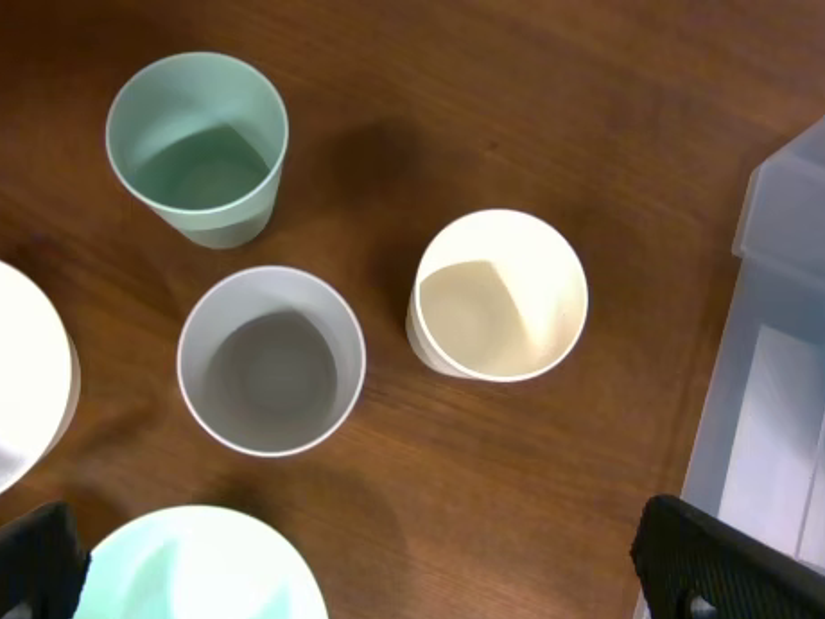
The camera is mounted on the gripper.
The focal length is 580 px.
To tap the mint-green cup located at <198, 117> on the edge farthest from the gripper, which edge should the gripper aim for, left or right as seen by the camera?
Left.
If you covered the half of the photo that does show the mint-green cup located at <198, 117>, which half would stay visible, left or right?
Right.
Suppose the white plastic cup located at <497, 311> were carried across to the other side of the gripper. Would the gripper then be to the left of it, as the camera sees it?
No.
